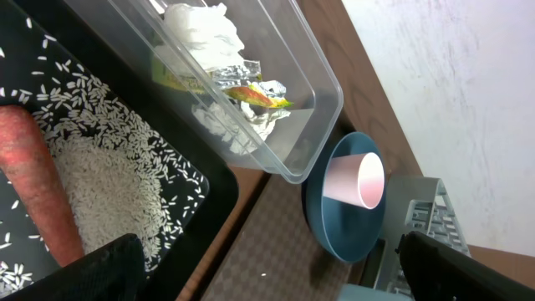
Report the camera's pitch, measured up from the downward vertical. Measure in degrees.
44
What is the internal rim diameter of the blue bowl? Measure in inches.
7.5
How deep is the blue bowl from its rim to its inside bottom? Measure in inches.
1.7
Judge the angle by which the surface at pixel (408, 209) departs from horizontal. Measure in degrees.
77
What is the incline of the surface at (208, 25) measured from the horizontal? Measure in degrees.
13
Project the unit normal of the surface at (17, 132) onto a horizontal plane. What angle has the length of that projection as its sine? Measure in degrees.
7
